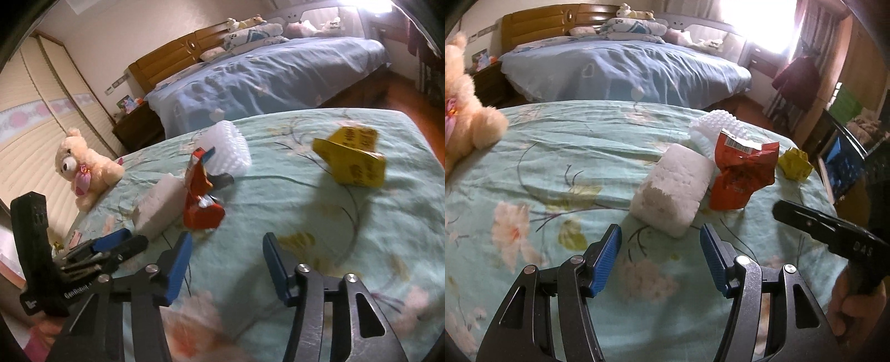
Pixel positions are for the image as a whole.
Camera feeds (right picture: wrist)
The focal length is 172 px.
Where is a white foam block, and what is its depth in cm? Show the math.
Position in the image: (671, 192)
Edges: (647, 176), (700, 202)
Size in pixels = sqrt((700 - 647)^2 + (202 - 176)^2) = 59 px
Real size ≈ 4.5 cm
Distance from the camera = focal length * real size / size in pixels = 172 * 4.5 / 59 = 13.1 cm
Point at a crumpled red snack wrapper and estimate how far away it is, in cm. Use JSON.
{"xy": [740, 172], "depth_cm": 15.1}
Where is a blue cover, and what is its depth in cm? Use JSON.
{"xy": [625, 69], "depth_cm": 31.7}
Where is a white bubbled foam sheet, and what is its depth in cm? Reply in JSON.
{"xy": [719, 123], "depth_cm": 17.9}
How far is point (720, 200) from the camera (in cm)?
15.7
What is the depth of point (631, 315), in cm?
8.8
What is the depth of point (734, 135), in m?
0.176
